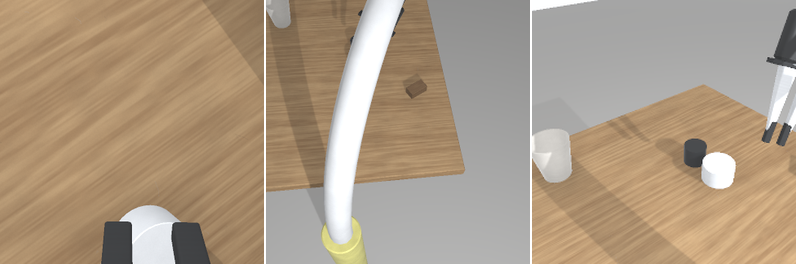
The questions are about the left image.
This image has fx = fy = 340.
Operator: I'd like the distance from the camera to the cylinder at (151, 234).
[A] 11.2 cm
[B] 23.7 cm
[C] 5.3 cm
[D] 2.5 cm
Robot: B
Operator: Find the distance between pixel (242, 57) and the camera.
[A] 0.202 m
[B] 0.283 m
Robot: B
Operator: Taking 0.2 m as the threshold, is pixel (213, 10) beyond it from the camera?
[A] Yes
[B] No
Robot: A
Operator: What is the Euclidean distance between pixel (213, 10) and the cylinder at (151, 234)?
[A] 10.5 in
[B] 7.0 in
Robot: B
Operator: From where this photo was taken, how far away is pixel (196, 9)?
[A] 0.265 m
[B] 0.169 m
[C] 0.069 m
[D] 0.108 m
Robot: A
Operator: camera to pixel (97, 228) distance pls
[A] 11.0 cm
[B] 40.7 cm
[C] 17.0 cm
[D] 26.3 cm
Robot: D
